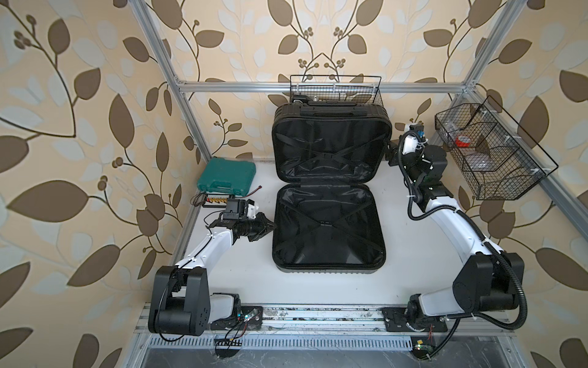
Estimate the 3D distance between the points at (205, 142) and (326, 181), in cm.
67.6
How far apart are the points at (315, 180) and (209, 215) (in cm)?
46.7
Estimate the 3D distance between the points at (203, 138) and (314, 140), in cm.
62.4
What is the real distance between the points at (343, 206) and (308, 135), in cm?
37.1
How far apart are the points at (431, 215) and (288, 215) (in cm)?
59.3
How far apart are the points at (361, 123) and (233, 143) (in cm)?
68.4
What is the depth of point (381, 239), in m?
0.843
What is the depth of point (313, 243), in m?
0.909
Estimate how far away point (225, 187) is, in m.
1.105
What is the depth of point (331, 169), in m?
1.052
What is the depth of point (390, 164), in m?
0.737
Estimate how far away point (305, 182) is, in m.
1.021
